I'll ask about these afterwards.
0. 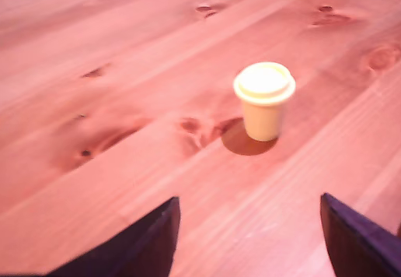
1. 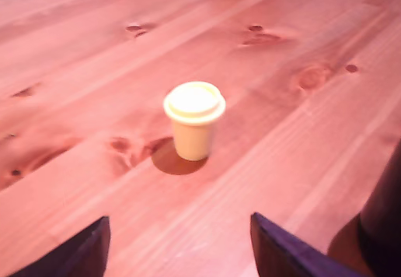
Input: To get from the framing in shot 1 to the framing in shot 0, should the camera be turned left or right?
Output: Left.
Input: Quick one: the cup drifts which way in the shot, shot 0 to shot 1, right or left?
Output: Left.
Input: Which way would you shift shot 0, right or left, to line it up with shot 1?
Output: Left.
